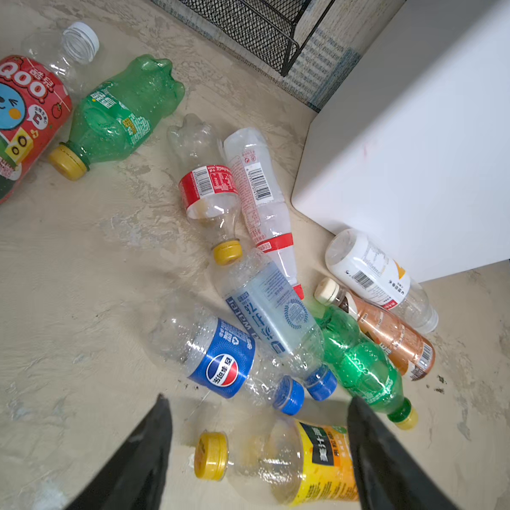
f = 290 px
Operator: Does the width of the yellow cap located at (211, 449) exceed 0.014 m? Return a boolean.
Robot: True
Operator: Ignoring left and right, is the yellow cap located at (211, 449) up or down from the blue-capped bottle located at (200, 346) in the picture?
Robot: Down
